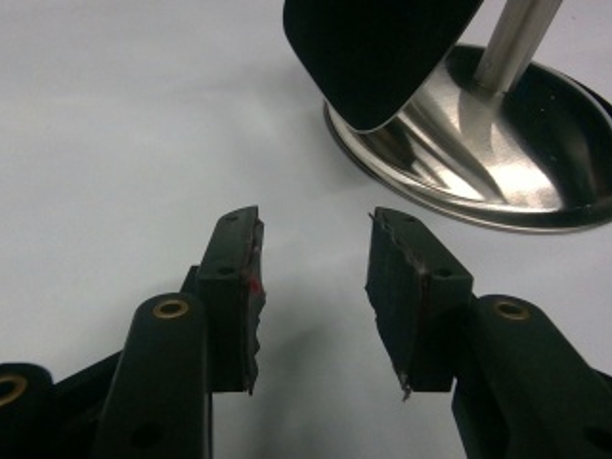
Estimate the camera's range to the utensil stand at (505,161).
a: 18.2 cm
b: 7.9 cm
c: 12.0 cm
a
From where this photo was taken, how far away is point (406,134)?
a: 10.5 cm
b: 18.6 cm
b
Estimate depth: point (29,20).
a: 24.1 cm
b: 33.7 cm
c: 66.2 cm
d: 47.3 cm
a
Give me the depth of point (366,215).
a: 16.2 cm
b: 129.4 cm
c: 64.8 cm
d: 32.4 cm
a
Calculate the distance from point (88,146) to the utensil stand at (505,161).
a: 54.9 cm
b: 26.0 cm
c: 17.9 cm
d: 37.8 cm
c
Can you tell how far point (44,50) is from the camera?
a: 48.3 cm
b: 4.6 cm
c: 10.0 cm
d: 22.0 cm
d
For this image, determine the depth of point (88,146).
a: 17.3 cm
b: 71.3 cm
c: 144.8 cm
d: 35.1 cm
a
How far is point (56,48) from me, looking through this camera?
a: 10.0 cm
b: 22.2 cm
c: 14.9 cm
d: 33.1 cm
b
